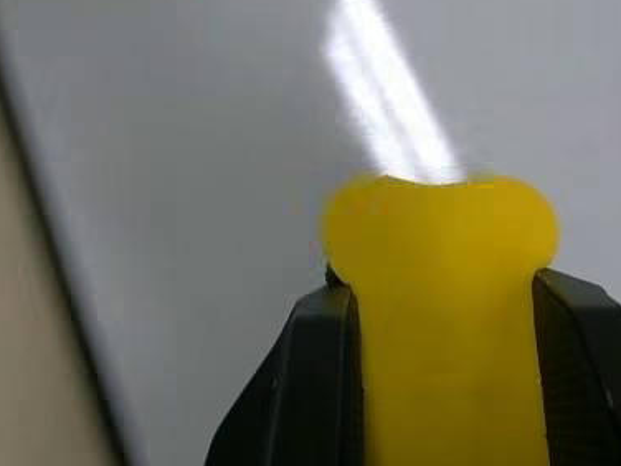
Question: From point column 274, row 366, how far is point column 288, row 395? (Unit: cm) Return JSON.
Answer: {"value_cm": 0.8}

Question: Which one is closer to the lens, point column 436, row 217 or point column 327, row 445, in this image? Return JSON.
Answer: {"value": "point column 327, row 445"}

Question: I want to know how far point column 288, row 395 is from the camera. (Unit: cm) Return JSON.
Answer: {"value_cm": 6.9}

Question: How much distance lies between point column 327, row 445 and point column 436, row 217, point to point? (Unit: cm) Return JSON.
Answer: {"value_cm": 4.5}

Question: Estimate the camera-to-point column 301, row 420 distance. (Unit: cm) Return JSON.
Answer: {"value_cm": 6.6}

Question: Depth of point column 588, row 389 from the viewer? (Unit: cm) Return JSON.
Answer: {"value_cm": 6.7}

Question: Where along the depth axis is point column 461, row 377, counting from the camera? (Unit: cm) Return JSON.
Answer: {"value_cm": 8.8}

